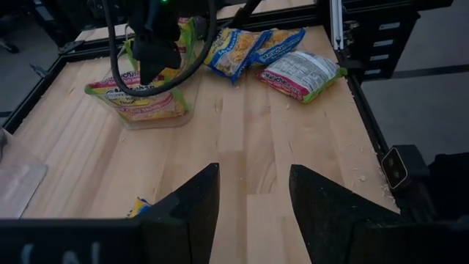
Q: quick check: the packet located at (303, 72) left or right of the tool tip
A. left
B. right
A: B.
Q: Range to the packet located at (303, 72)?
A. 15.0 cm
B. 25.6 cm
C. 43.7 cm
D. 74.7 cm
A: C.
